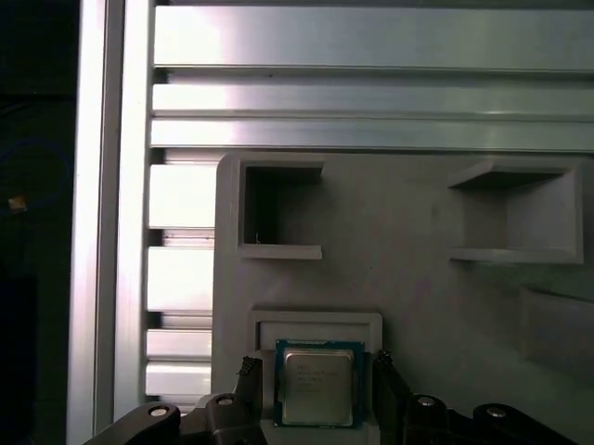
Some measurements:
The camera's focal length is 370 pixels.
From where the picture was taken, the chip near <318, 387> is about 15.3 centimeters away.
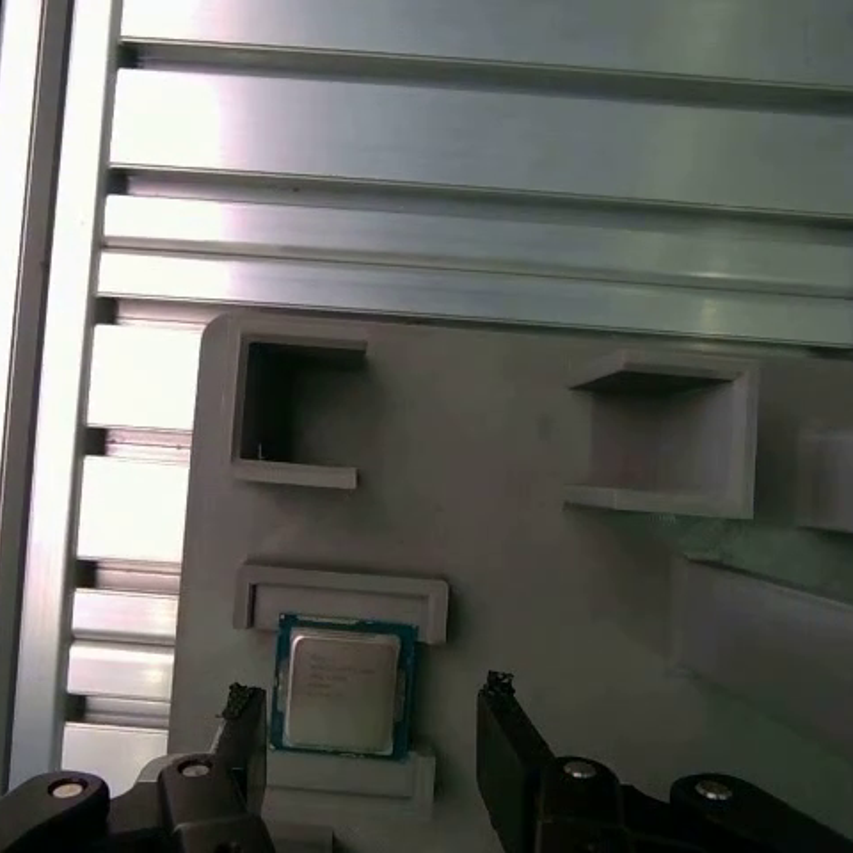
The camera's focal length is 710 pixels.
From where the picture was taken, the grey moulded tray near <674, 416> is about 19.3 centimeters away.
